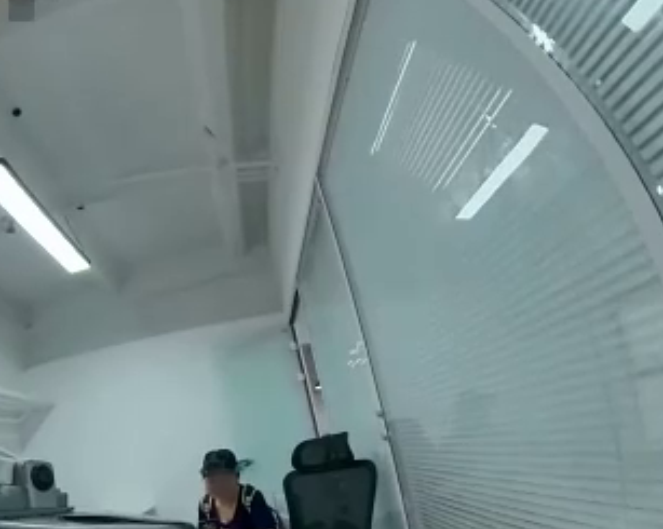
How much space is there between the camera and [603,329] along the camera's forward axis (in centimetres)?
40.3

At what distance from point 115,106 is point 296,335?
2538mm

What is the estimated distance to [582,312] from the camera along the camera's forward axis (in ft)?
1.445

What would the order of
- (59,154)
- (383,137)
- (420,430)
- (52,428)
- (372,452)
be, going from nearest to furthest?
(420,430)
(383,137)
(372,452)
(59,154)
(52,428)

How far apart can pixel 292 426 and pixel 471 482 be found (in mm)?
2542

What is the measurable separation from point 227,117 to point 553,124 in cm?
230.5

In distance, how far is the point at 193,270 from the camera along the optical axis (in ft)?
11.849

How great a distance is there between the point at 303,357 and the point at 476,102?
2.969 meters

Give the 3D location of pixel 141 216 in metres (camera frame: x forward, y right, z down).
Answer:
(3.023, -1.799, -0.552)

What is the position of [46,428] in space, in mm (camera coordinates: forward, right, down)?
(2385, -2971, 1423)

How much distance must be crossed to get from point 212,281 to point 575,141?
11.678 ft

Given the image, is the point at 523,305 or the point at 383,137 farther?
the point at 383,137

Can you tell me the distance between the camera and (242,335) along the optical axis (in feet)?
10.794

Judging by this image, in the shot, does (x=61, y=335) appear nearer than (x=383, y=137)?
No

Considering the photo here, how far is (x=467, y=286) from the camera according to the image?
71.7cm

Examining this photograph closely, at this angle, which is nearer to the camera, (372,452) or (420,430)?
(420,430)

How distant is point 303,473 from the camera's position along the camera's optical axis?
1329 millimetres

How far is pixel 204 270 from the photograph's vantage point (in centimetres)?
363.3

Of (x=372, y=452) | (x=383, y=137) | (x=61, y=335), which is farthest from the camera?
(x=61, y=335)

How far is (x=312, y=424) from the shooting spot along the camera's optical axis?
9.565 feet

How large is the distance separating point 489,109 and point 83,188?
298.7 cm

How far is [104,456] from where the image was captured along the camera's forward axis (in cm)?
236.5

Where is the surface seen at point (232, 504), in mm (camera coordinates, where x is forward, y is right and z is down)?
(1226, -488, 1113)
